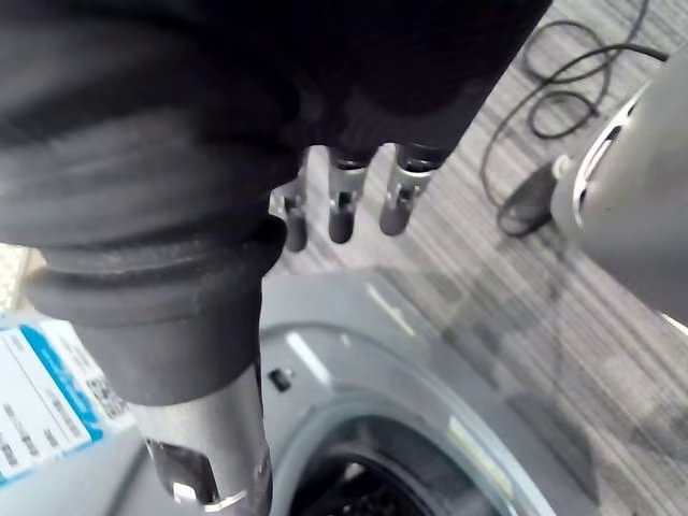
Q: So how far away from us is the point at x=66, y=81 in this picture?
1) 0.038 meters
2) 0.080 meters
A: 1) 0.038 meters
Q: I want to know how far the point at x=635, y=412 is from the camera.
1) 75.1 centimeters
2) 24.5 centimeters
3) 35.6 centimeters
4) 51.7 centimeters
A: 4) 51.7 centimeters
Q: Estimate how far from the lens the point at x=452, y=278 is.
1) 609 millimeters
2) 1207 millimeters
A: 1) 609 millimeters
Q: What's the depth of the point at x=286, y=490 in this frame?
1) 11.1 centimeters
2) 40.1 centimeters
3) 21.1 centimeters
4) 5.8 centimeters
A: 3) 21.1 centimeters
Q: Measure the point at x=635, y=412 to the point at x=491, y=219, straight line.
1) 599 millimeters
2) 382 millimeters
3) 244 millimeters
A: 2) 382 millimeters
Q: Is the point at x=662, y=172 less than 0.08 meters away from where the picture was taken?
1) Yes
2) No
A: 2) No
